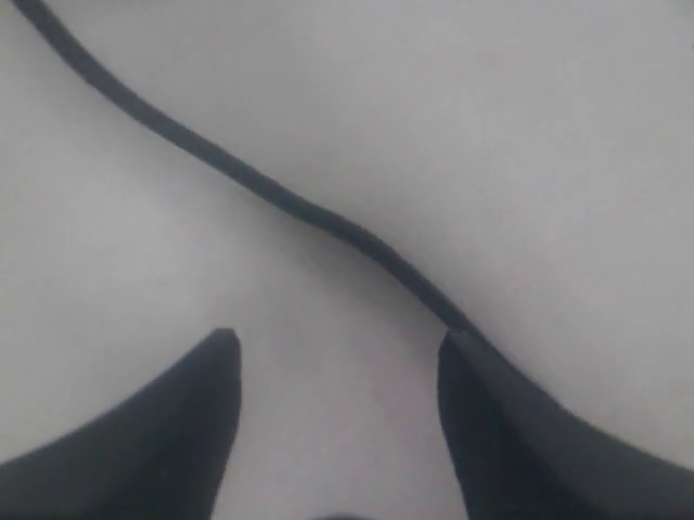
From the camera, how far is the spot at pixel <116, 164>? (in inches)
It's about 6.9in away.
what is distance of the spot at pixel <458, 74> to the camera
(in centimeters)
Roughly 19.3cm.
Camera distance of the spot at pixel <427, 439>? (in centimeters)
18.5cm or so.
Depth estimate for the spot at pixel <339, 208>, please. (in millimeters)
185mm from the camera.
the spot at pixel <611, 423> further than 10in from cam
No
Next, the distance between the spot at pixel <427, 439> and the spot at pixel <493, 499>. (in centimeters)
~10.3cm
